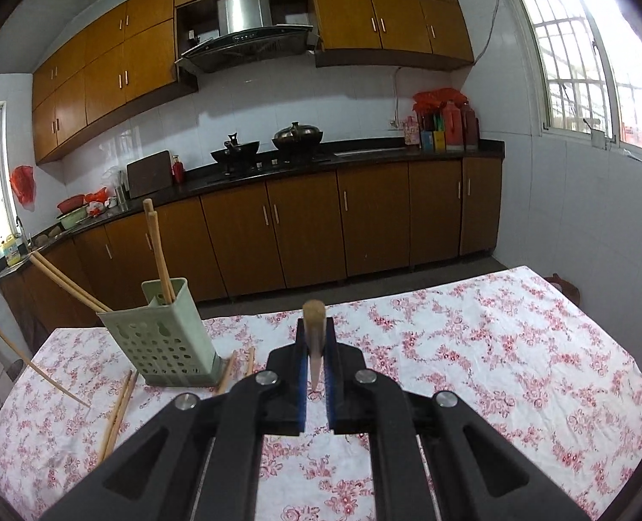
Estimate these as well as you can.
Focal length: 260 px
> depth from camera for pixel (145, 166)
[m]
1.6m, roughly.
> How far off is pixel (402, 368) from pixel (388, 44) (m)?
Roughly 1.8m in a straight line.
> For my depth test, please say which of pixel (398, 118) and pixel (402, 368) is the farther object.
Probably pixel (398, 118).
> Need depth of pixel (481, 90) from the camera. [m]
Roughly 1.3m from the viewpoint.
> Is pixel (424, 237) in front of pixel (227, 185), as seen from the camera?
nope
> How far back from the lens is pixel (388, 44) (m)?
Roughly 1.2m.
